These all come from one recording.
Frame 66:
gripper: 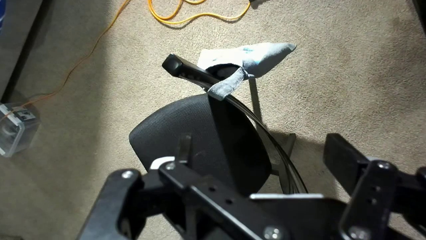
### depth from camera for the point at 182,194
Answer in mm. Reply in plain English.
Measured from the camera, the point at 182,194 is 95 millimeters away.

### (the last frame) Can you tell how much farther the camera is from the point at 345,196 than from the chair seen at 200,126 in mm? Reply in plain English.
Along the viewing axis, the point at 345,196 lies beyond the chair seen at 200,126 by 314 millimeters.

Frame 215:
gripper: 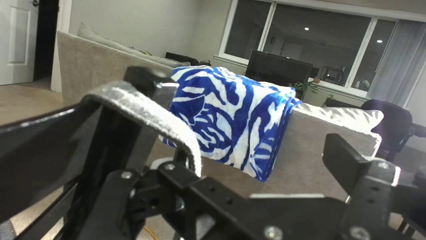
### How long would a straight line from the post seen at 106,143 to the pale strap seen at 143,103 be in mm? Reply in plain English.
In the real scene, the post seen at 106,143 and the pale strap seen at 143,103 are separated by 37 millimeters, point to point.

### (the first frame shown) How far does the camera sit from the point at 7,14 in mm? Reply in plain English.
From the lens, the point at 7,14 is about 1128 millimeters away.

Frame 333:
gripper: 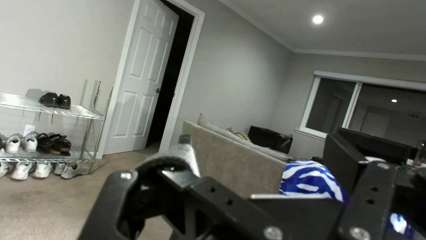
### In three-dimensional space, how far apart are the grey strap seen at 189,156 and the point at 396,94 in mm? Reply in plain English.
The distance separating the grey strap seen at 189,156 and the point at 396,94 is roughly 4752 millimeters.

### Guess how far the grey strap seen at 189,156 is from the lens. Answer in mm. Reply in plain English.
Measured from the camera, the grey strap seen at 189,156 is 131 millimeters away.

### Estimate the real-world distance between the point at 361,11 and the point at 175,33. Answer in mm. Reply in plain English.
The point at 361,11 and the point at 175,33 are 2304 millimeters apart.

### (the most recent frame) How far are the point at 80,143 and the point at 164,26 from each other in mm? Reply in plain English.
The straight-line distance between the point at 80,143 and the point at 164,26 is 1756 millimeters.

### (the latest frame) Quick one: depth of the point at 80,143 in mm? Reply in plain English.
From the look of it, the point at 80,143 is 2767 millimeters from the camera.

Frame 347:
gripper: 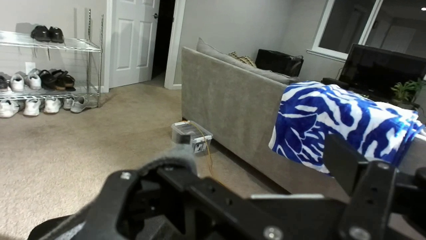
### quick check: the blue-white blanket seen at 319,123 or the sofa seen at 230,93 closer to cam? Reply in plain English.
Looking at the blue-white blanket seen at 319,123 and the sofa seen at 230,93, what sits nearer the lens is the blue-white blanket.

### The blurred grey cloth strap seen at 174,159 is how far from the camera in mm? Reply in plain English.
The estimated depth of the blurred grey cloth strap seen at 174,159 from the camera is 123 millimeters.

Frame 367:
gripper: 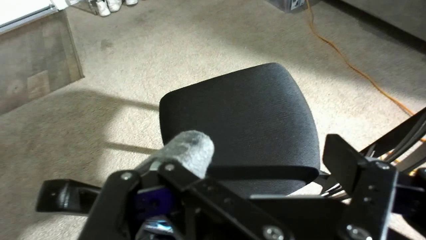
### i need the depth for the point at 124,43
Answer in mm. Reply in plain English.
In camera coordinates, the point at 124,43 has a depth of 1918 millimeters.

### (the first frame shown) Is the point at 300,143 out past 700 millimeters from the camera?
yes

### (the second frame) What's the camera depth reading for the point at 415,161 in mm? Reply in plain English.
The range from the camera to the point at 415,161 is 3428 millimeters.

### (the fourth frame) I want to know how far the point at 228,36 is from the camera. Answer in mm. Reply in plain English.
The point at 228,36 lies at roughly 3718 millimeters from the camera.

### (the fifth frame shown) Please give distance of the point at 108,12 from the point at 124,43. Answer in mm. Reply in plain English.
The segment joining the point at 108,12 and the point at 124,43 has a length of 561 millimeters.

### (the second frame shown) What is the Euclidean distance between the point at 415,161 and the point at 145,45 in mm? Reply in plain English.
As the crow flies, the point at 415,161 to the point at 145,45 is 4237 millimeters.

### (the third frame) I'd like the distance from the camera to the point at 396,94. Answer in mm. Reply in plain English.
The point at 396,94 appears at a camera distance of 3872 millimeters.

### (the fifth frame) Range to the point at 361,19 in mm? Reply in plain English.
The photo places the point at 361,19 at a depth of 1659 millimeters.

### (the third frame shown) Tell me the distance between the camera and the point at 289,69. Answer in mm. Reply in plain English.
From the look of it, the point at 289,69 is 4845 millimeters from the camera.

